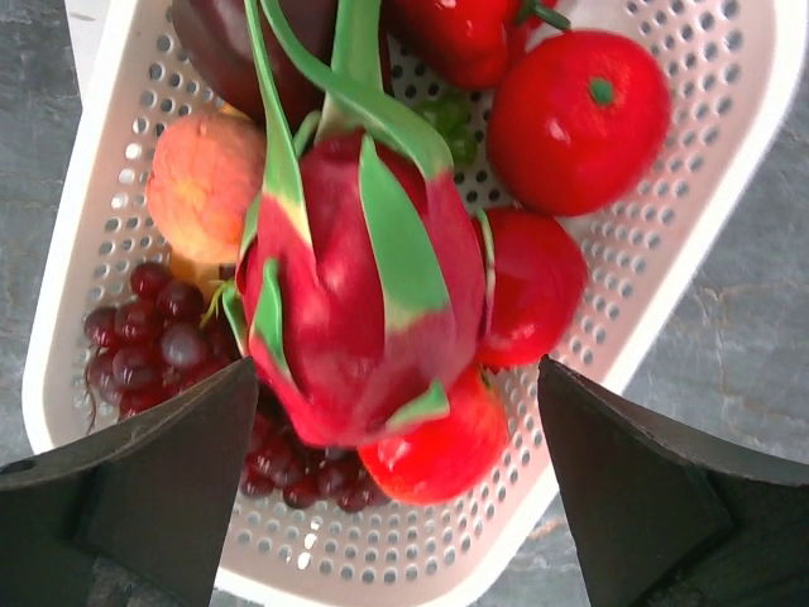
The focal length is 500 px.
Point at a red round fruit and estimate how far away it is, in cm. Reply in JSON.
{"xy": [579, 119], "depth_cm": 19.4}
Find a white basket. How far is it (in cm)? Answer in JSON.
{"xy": [728, 53], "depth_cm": 18.9}
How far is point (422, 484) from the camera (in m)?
0.23
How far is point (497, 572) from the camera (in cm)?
23.6
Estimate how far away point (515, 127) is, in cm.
20.8
